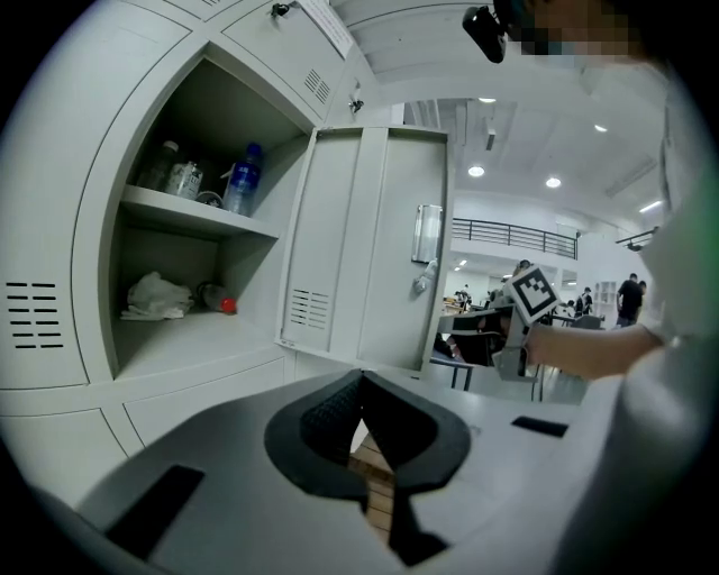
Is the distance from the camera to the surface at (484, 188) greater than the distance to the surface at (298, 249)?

yes

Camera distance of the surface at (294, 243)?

284 mm

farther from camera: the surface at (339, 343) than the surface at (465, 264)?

no

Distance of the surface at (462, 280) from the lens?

5910 mm

